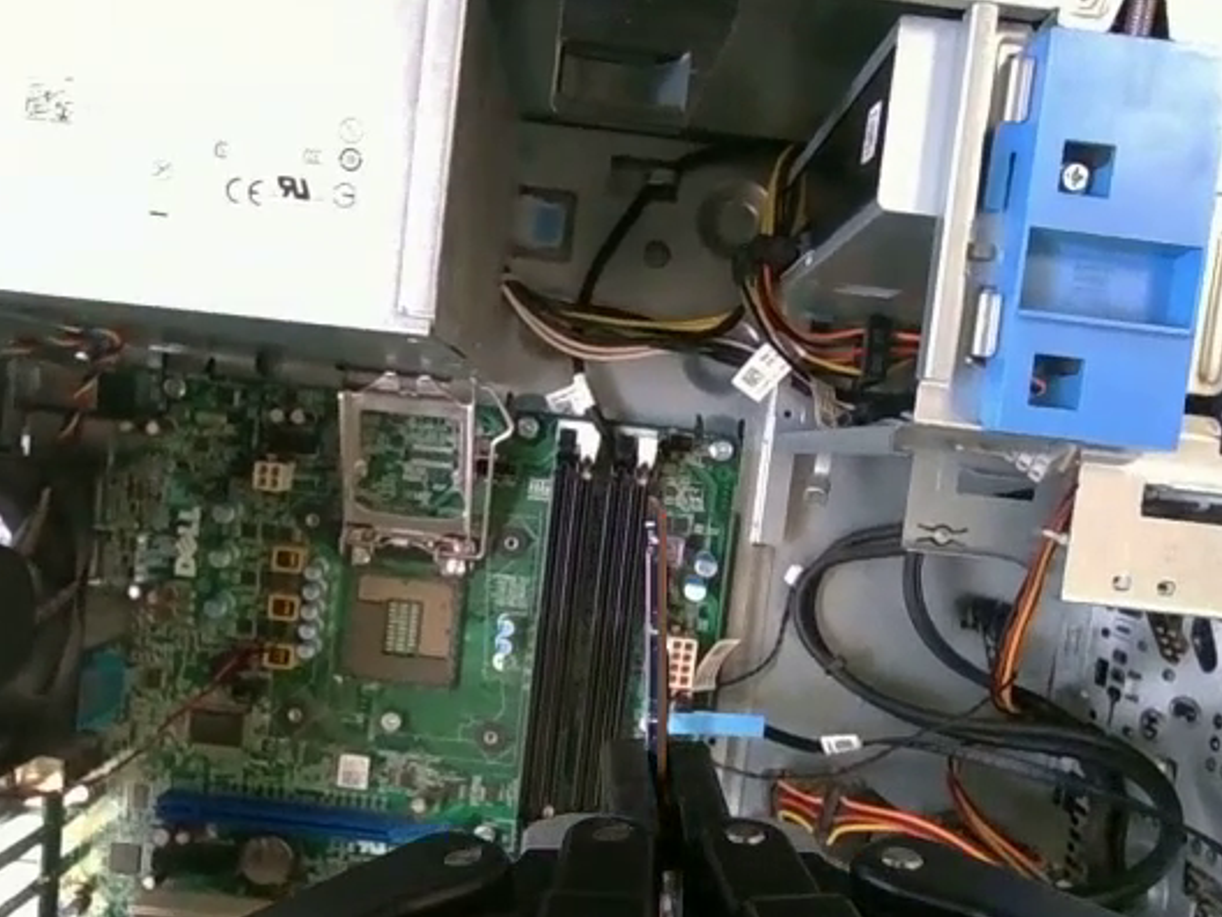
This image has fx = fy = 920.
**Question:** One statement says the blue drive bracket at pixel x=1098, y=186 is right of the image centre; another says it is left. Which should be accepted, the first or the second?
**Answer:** The first

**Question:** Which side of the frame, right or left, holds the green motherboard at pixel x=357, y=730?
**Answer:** Left

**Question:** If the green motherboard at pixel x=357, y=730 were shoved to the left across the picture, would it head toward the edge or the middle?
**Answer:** The edge

